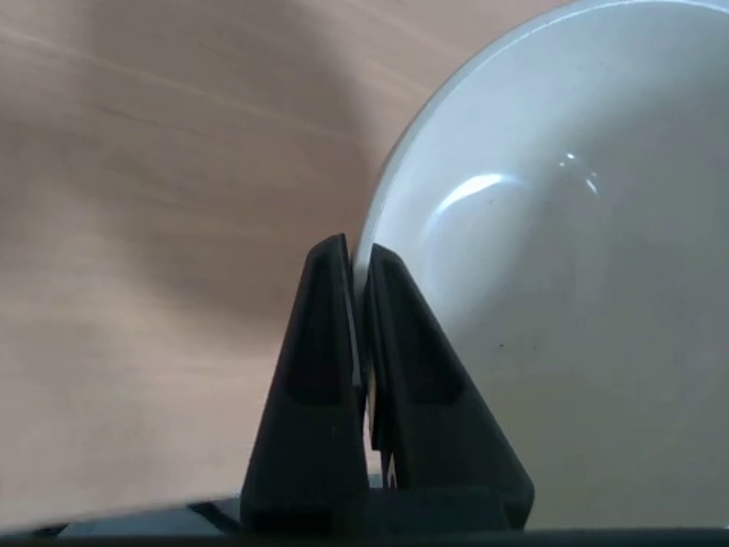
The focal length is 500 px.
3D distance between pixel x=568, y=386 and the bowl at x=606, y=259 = 0.052 meters
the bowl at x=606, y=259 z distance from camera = 0.203 meters
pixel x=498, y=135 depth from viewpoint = 0.173 meters
